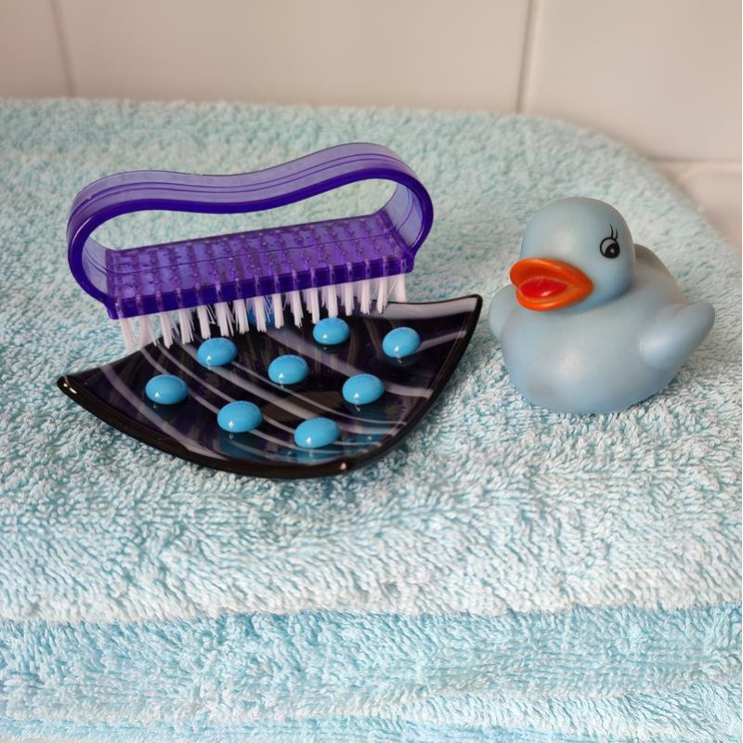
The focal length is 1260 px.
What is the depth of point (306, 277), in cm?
34.8
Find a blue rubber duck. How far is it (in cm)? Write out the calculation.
Pixel: (593, 313)
Endpoints: (535, 215), (643, 398)
Span in pixels = sqrt((643 - 535)^2 + (398 - 215)^2) = 212 px
Actual span ≈ 5.4 cm
Depth = focal length * actual span / span in pixels = 1260 * 5.4 / 212 = 32.1 cm
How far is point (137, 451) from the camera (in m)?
0.319
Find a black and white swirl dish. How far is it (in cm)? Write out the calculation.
Pixel: (277, 399)
Endpoints: (84, 407), (455, 366)
Span in pixels = sqrt((455 - 84)^2 + (407 - 366)^2) = 373 px
Actual span ≈ 9.7 cm
Depth = focal length * actual span / span in pixels = 1260 * 9.7 / 373 = 32.8 cm
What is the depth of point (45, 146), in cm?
46.4
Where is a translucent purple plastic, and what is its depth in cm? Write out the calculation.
Pixel: (256, 247)
Endpoints: (70, 255), (432, 208)
Span in pixels = sqrt((432 - 70)^2 + (255 - 208)^2) = 365 px
Actual span ≈ 10.0 cm
Depth = focal length * actual span / span in pixels = 1260 * 10.0 / 365 = 34.5 cm
